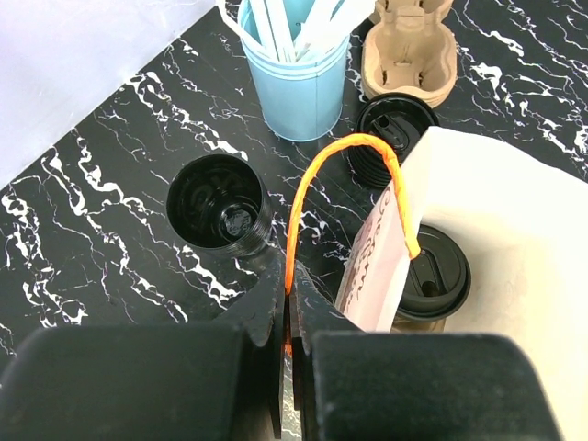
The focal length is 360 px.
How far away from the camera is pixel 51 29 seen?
0.384 m

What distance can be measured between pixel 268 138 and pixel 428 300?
0.289 meters

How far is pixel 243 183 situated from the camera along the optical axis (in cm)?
36.6

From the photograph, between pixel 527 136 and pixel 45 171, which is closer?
pixel 527 136

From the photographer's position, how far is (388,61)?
17.72 inches

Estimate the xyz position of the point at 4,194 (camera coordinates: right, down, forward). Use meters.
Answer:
(-0.393, -0.040, 0.477)

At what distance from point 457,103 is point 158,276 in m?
0.440

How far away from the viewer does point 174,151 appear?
0.475m

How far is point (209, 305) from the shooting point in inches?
16.88

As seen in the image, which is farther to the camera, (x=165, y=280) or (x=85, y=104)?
(x=85, y=104)

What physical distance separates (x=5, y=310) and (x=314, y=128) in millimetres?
448

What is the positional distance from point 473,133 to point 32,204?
1.917ft

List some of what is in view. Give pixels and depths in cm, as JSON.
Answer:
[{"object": "lidless black cup", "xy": [220, 201], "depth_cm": 39.0}, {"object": "takeout coffee", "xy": [395, 124], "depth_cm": 39.5}]

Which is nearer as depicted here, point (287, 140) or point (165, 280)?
point (165, 280)

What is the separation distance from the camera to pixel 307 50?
329 mm

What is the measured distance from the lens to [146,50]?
492 mm

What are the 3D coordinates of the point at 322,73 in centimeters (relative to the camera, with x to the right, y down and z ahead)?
(2.6, -14.1, 33.5)

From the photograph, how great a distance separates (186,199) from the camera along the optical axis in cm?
34.4
